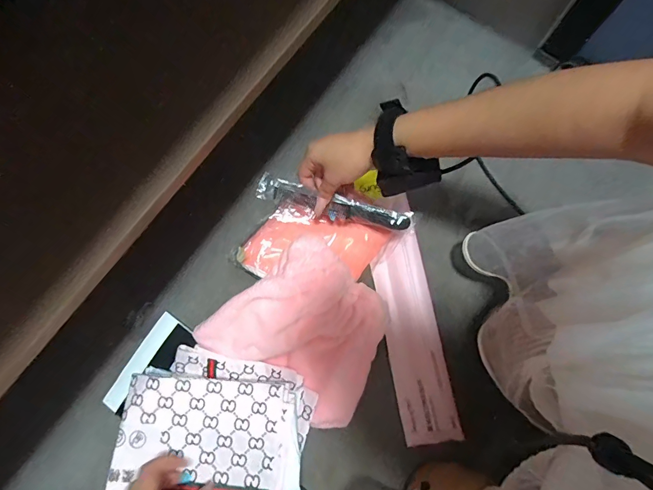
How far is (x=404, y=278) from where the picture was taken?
0.538m

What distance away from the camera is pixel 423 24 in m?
0.593

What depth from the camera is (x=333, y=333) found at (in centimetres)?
45.6

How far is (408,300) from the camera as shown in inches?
20.91

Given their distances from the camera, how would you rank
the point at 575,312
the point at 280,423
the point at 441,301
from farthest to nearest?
the point at 441,301, the point at 280,423, the point at 575,312

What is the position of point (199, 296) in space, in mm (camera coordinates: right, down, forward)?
(-179, 72, 542)

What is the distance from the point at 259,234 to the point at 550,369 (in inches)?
14.00

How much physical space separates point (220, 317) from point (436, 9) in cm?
56.2

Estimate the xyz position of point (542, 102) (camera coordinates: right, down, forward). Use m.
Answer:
(0.155, -0.102, 0.275)

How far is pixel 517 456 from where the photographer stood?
46.5cm

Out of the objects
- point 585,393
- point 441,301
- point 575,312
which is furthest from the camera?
point 441,301

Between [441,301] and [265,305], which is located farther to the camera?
[441,301]

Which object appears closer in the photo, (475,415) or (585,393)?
(585,393)

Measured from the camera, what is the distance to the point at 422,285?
0.537 m

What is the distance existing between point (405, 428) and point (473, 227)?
290 millimetres

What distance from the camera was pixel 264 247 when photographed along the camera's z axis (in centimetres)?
50.5

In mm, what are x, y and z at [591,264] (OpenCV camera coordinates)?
(214, 16, 309)

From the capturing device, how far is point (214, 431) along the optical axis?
0.409 m

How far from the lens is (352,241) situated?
0.519 m

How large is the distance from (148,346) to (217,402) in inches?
6.06

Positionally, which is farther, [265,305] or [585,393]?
[265,305]

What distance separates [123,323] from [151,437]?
0.180m

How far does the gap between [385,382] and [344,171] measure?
283 mm
